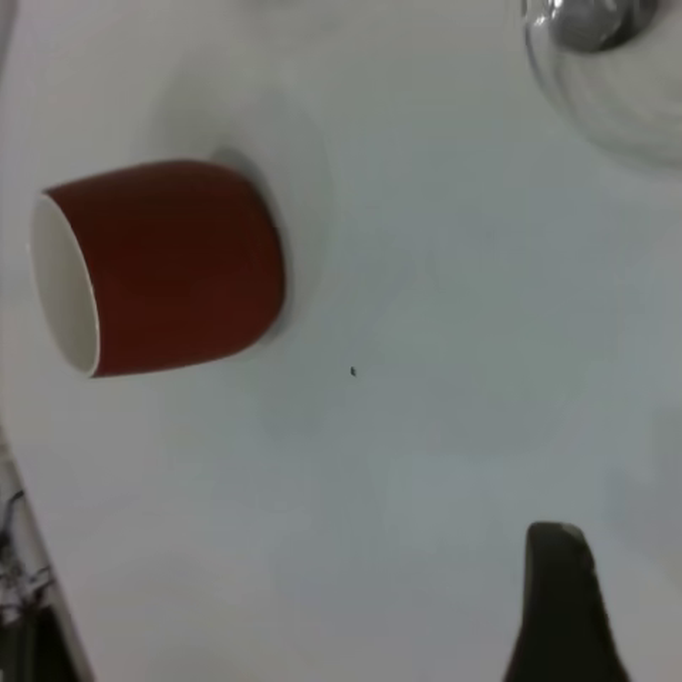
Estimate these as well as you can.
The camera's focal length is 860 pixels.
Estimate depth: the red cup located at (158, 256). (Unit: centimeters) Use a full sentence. The distance from the camera to the red cup located at (158, 256) is 35.5 cm.
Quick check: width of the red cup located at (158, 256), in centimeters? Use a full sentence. The breadth of the red cup located at (158, 256) is about 11.4 cm.
